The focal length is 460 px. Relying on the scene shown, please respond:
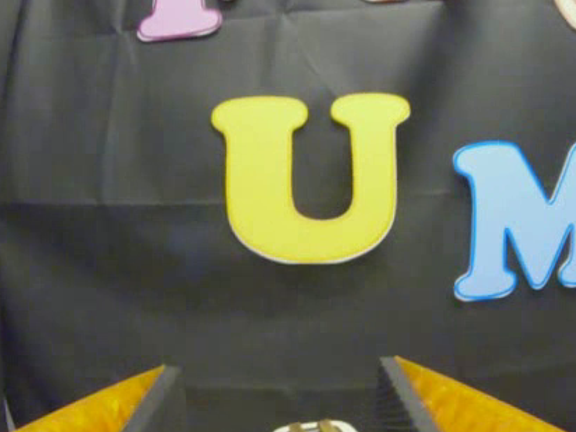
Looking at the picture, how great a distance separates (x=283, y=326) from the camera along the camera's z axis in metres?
0.81

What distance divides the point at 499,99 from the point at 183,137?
2.007 feet

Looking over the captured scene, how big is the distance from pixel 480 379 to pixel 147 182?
780 mm

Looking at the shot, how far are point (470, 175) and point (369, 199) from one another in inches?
7.60

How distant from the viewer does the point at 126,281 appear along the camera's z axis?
822 millimetres

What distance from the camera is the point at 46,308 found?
2.716ft

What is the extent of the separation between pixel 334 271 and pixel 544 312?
1.390 ft

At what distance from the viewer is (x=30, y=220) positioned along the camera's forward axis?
0.83m

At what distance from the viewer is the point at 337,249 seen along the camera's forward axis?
0.79 meters

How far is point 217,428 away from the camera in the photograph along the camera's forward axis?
0.83 m

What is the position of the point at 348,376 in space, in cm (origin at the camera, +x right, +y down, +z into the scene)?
(11.6, 35.1, 79.8)

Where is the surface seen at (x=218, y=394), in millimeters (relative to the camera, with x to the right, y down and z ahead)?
(-134, 409, 820)

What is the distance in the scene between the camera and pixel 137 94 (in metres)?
0.83

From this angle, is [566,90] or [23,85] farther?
[23,85]

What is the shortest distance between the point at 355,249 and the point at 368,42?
1.468 ft

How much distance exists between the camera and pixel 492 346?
0.76m

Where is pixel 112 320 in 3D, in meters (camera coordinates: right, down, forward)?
(-0.347, 0.246, 0.826)

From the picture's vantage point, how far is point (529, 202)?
0.74 m

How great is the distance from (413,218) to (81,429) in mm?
733

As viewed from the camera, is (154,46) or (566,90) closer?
(566,90)
